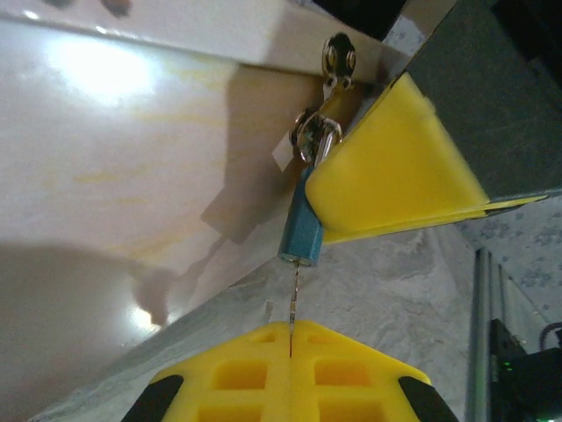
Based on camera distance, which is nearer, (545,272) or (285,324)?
(285,324)

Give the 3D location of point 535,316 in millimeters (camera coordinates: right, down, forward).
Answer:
(464, 190, 617)

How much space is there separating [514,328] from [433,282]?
0.20 m

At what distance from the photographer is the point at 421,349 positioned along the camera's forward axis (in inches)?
12.95

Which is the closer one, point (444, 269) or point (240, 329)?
point (240, 329)

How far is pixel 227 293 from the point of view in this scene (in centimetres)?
21.9

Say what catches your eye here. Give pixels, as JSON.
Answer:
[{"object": "key", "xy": [293, 300]}, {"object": "padlock", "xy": [300, 232]}]

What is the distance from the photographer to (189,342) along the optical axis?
185mm

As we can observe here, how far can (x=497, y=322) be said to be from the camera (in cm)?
46.5

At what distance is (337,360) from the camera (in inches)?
2.78

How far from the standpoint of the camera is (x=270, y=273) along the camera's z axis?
25.4 centimetres

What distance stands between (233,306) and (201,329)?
28 mm

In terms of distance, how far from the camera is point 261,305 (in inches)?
9.12

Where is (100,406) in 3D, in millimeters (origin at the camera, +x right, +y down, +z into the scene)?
(-76, 83, 145)

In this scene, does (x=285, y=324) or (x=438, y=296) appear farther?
(x=438, y=296)

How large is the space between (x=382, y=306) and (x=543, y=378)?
0.20 metres

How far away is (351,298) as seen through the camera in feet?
0.99

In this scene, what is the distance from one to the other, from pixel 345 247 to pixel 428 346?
0.13 m
